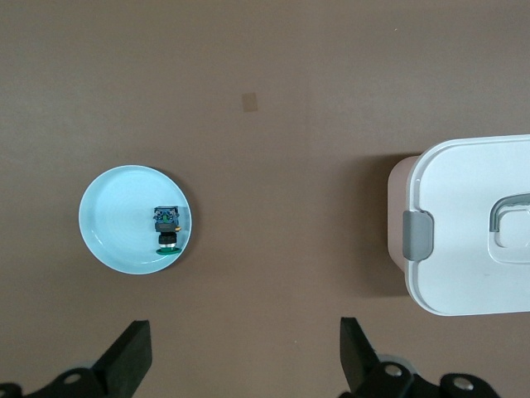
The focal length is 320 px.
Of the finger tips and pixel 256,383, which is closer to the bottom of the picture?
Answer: Pixel 256,383 is closer to the bottom edge than the finger tips.
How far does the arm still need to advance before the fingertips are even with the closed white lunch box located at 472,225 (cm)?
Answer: That'd be 24.5 cm.
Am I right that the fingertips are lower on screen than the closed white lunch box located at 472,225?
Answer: Yes.
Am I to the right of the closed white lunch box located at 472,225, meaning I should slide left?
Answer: no
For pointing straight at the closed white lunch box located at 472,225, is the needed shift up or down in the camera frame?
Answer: It's up.
